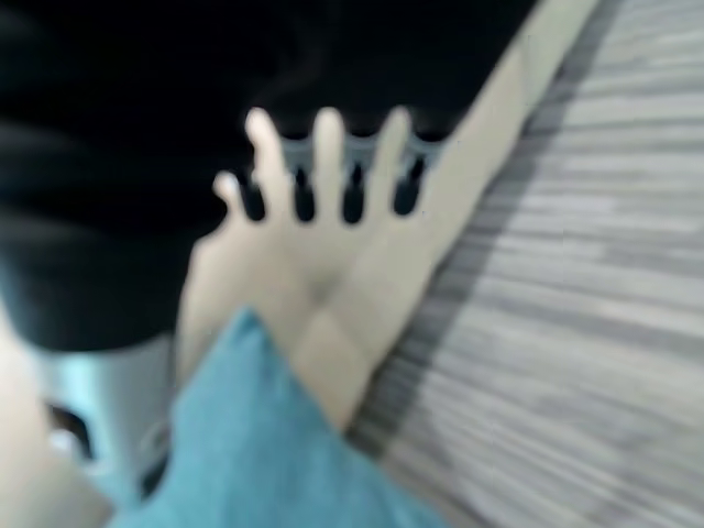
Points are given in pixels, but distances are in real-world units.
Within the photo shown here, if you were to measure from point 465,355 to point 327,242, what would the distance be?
0.917ft

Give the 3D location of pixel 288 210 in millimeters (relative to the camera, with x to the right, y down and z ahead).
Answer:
(-46, -69, 340)

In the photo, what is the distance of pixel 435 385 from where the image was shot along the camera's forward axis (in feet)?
1.640

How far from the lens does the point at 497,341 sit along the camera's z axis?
1.631ft

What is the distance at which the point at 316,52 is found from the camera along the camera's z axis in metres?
0.060

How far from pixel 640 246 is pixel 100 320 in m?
0.634

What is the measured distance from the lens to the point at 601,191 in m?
0.572

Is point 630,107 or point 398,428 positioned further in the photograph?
point 630,107

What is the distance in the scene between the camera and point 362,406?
0.532 meters

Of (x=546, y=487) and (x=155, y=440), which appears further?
(x=546, y=487)

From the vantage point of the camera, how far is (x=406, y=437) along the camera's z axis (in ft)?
1.556

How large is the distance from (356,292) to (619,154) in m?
0.550

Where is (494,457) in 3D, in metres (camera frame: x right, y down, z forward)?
(0.189, 0.209, 0.414)

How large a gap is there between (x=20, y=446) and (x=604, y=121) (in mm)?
951

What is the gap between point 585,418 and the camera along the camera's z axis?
396 millimetres

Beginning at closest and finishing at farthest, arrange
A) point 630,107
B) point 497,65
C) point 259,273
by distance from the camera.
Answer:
point 497,65, point 259,273, point 630,107

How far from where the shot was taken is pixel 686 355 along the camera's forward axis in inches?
15.19
